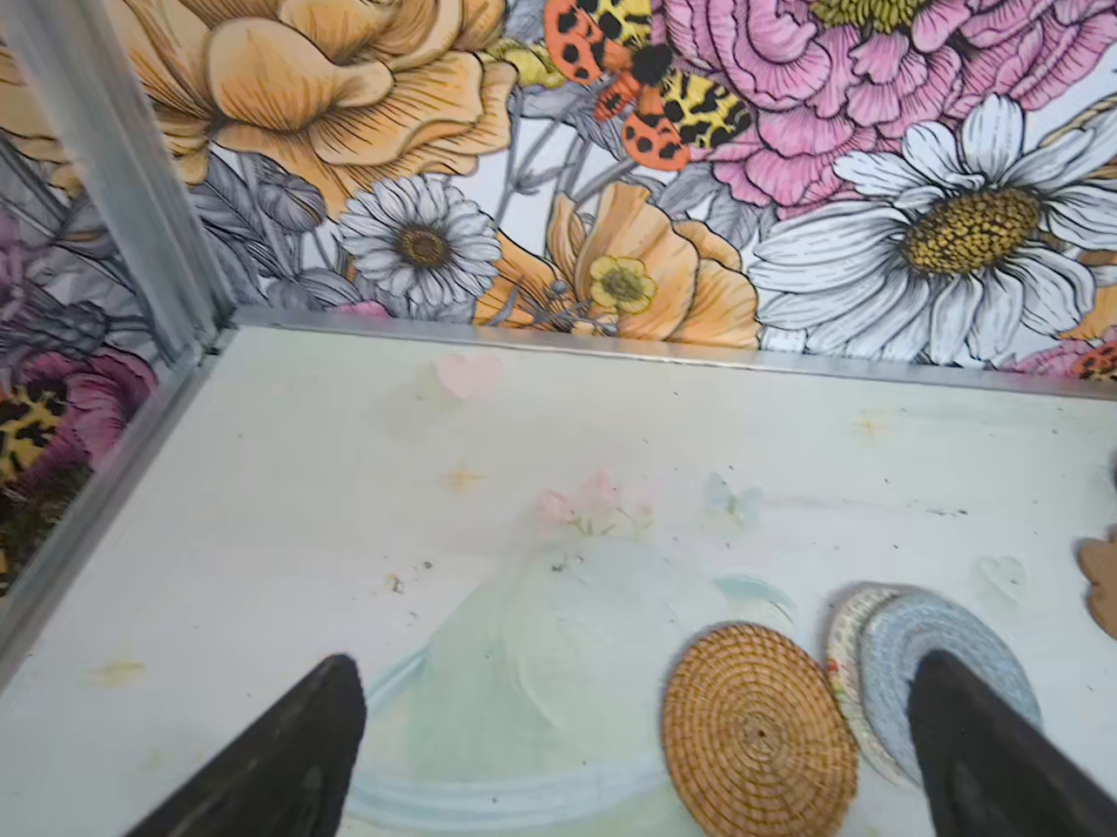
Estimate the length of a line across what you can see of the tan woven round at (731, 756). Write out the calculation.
Real span ≈ 10.2 cm
Opposite edges: (673, 783), (838, 709)
Span in pixels = √((838 - 673)² + (783 - 709)²) = 181 px
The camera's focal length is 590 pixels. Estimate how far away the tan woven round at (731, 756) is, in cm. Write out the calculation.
Distance from the camera = focal length × real span / span in pixels = 590 × 10.2 / 181 = 33.2 cm
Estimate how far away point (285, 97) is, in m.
0.409
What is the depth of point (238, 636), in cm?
32.7
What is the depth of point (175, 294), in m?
0.479
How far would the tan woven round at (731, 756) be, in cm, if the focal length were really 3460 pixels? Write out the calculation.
Distance from the camera = focal length × real span / span in pixels = 3460 × 10.2 / 181 = 195.0 cm
